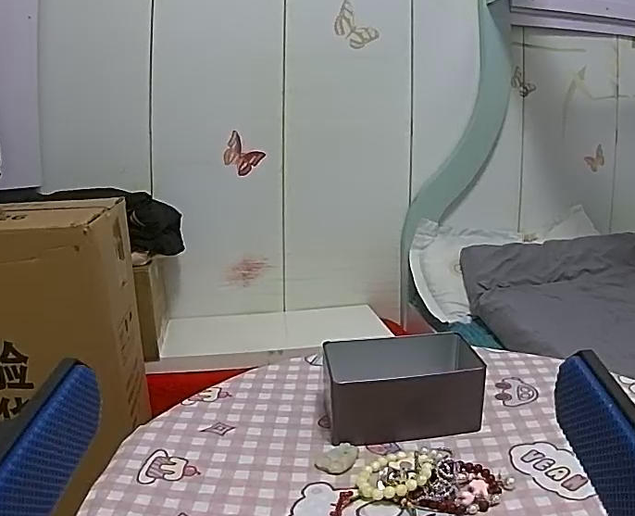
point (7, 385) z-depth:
0.98 m.
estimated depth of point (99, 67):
1.52 m.
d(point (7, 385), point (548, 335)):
1.12 m.
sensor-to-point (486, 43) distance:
1.66 m.
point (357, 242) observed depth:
1.77 m.
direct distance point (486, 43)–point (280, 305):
1.05 m.
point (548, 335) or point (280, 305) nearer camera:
Point (548, 335).
